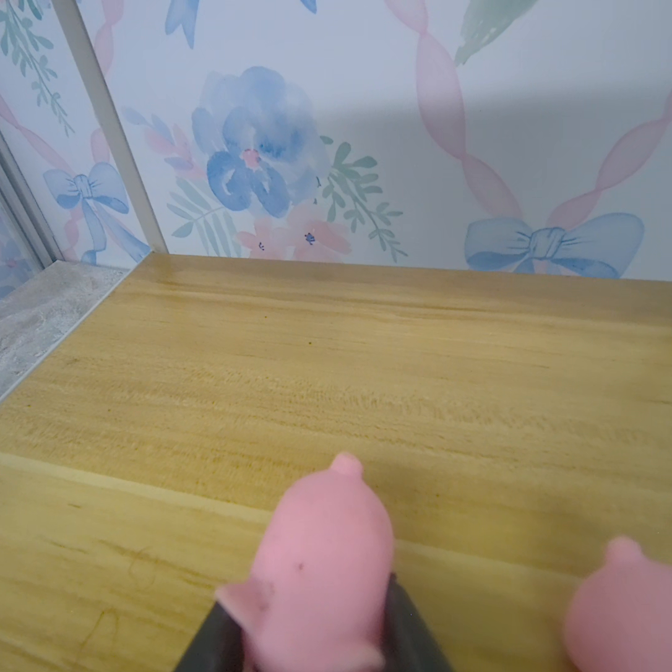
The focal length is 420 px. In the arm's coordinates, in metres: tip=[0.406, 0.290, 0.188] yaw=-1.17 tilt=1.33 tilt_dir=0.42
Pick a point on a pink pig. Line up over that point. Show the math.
Pink pig: pixel (309, 604)
Going straight down, the gripper lands at: (307, 608)
Gap right in the image ≈ 0.002 m
Gap up in the image ≈ -0.006 m
Image right, in the arm's axes = (cos(yaw), sin(yaw)) = (cos(-1.17), sin(-1.17)) = (0.390, -0.921)
Image up, in the arm's axes = (-sin(yaw), cos(yaw)) = (0.921, 0.390)
Move = gap right × image right + gap up × image up = 0.002 × (0.390, -0.921) + (-0.006) × (0.921, 0.390) = (-0.005, -0.004) m
Target = tip + move = (0.406, 0.290) + (-0.005, -0.004) = (0.401, 0.286) m
Length of the move = √((-0.005)² + (-0.004)²) = 0.006 m
Lined up to begin with (within 0.02 m)? 0.006 < 0.02, so yes
